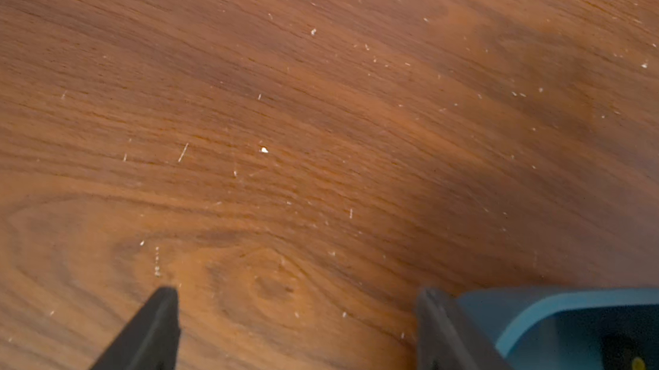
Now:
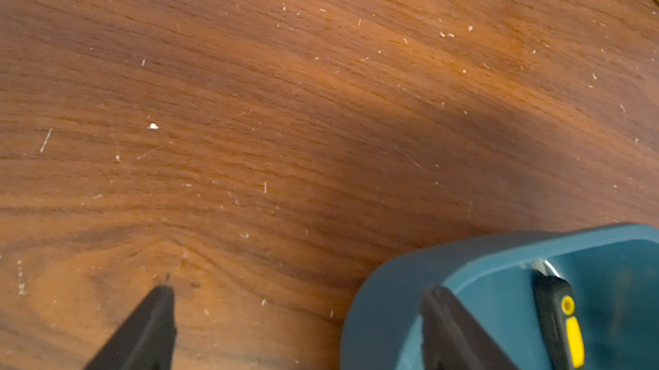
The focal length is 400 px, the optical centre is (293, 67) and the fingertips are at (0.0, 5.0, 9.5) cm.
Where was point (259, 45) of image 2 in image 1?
[353, 90]
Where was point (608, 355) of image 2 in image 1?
out of view
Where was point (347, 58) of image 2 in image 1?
[426, 108]
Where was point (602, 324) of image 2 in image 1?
out of view
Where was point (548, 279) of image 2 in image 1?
[618, 339]
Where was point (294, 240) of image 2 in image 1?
[373, 263]
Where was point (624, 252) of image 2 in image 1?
out of view
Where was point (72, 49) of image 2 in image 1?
[207, 81]
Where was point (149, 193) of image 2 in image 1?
[257, 206]
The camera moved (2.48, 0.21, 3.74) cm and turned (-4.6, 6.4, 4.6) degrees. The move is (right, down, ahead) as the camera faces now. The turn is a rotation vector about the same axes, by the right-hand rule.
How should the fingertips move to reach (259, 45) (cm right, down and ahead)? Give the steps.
Same point in image 1: (353, 90)
Lens distortion: small
Without the rotation = (353, 90) rotated by (4.6, -6.4, -4.6) degrees = (308, 55)
Shift in x = 308 − 259 = 49 px
Pixels from centre = 308 − 293 = 15 px
Depth = (focal length × move right − pixels from centre × move ahead) ÷ shift = (400 × 2.48 − 15 × 3.74) ÷ 49 = (992 − 56.1) ÷ 49 = 935.9 ÷ 49 = 19.1 cm
Right of the camera = (x − centre x) × depth ÷ focal length = (259 − 293) × 19.1 ÷ 400 = -1.6 cm
Down from the camera = (y − centre y) × depth ÷ focal length = (45 − 67) × 19.1 ÷ 400 = -1.1 cm
From the fingertips = (right, down, depth) − fingertips = (-1.6, -1.1, 19.1) − (0.0, 5.0, 9.5) = (-1.6, -6.1, 9.6) cm
If I closed now, would that point be between the fingertips? no
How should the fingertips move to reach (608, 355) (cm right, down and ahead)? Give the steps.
Same point in image 1: out of view, so can't triangulate
Depth ≈ 21.3 cm
Right of the camera ≈ 16.9 cm
Down from the camera ≈ 14.3 cm
From the fingertips = (right, down, depth) − fingertips = (16.9, 14.3, 21.3) − (0.0, 5.0, 9.5) = (16.9, 9.3, 11.8) cm
If I closed now, would that point be between the fingertips? no
